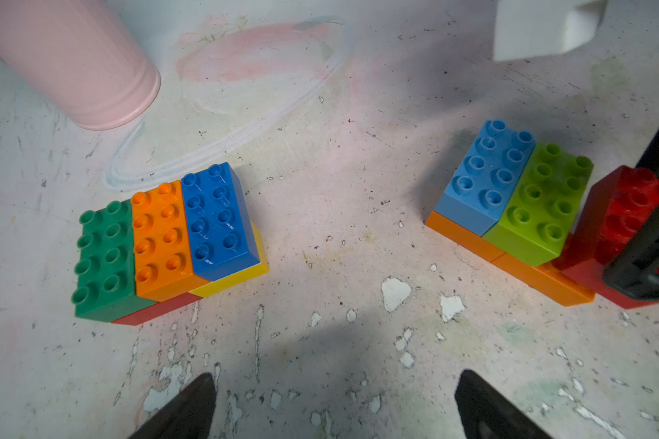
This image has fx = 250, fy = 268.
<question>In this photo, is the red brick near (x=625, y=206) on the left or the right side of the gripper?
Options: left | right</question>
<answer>right</answer>
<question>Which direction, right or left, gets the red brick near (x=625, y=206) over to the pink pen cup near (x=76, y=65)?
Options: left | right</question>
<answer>left</answer>
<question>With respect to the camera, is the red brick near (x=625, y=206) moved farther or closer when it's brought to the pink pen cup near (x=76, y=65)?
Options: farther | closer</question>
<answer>farther</answer>
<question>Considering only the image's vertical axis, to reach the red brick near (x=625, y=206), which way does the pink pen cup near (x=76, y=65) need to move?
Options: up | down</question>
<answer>down</answer>
